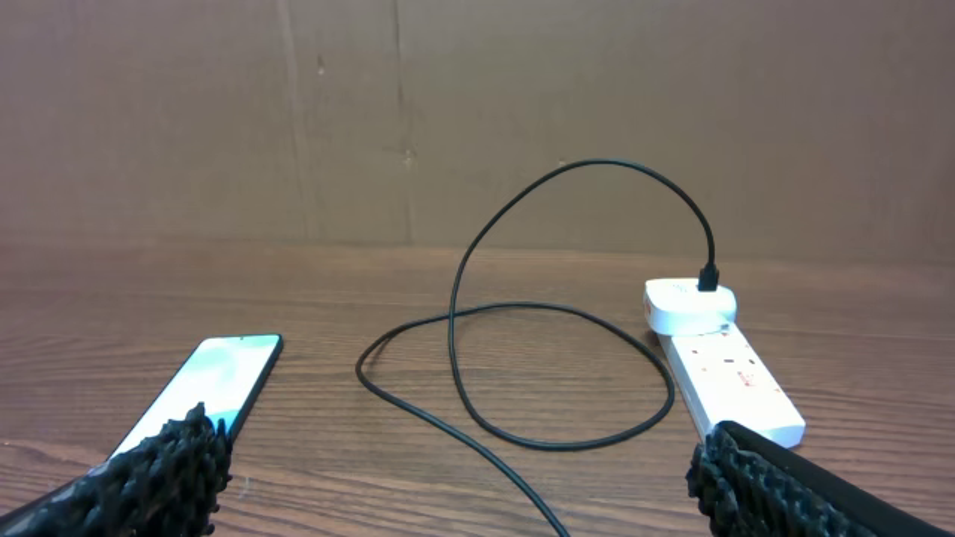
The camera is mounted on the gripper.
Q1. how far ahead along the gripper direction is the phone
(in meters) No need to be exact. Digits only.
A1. 0.24

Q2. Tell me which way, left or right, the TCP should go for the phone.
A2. left

